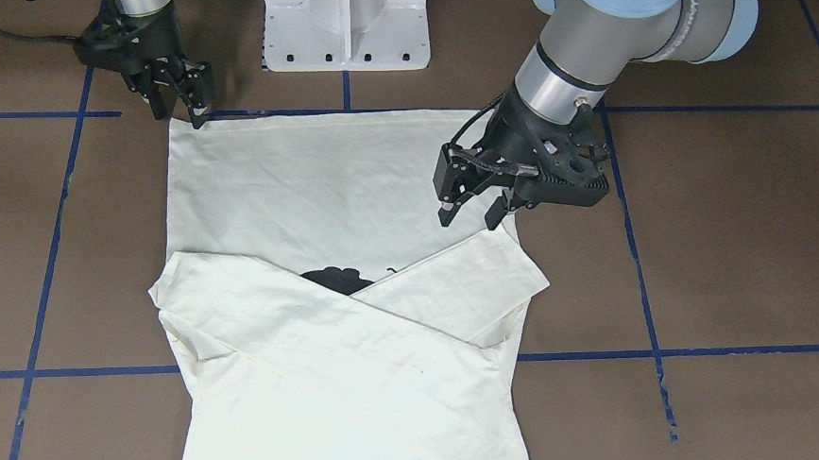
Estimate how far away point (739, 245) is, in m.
0.93
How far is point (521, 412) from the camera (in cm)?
81.5
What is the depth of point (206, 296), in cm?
85.3
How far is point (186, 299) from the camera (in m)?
0.85
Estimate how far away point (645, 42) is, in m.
0.52
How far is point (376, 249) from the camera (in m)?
0.90
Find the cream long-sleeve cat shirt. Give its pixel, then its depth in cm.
(344, 383), 81.6 cm
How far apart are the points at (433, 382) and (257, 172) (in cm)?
39.7
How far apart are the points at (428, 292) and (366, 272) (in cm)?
8.9
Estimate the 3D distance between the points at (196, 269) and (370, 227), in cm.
24.2
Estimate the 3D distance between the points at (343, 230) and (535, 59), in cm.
42.3
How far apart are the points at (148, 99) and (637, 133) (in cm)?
73.7
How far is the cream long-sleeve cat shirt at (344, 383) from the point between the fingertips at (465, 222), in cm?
25.5
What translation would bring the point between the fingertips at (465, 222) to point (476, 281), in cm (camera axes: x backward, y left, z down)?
-14.9, -3.1, 6.7
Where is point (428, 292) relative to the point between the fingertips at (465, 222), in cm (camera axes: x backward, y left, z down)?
-14.0, 3.5, 8.2
